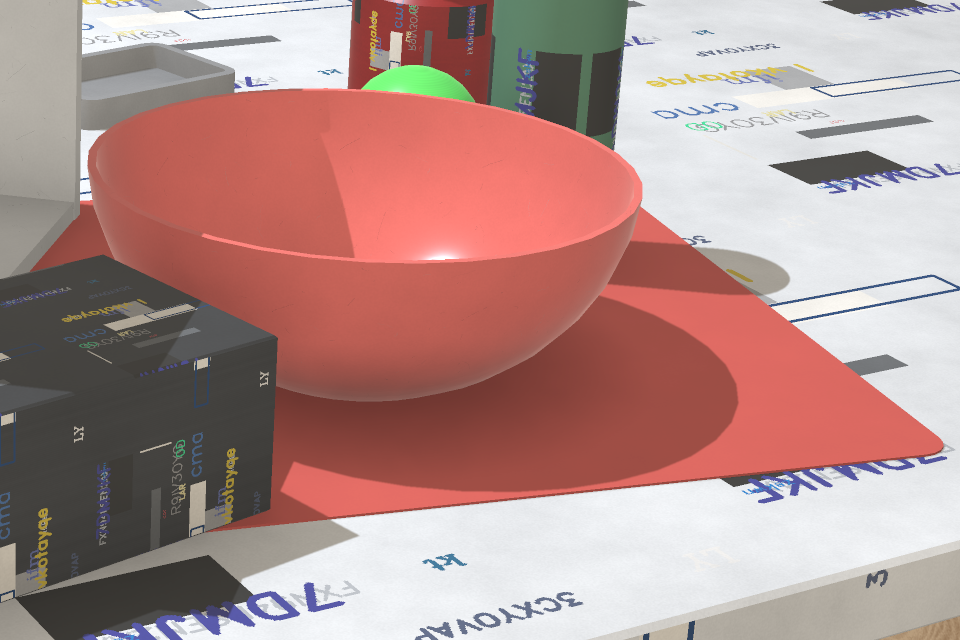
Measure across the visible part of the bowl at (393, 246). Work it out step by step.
Physical size ≈ 17.7 cm
Edge pixels: (104, 234), (621, 256)
Size in the image = √((621 - 104)² + (256 - 234)²) = 517 px
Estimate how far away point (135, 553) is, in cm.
73.5
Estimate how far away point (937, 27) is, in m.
1.431
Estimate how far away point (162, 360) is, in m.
0.725
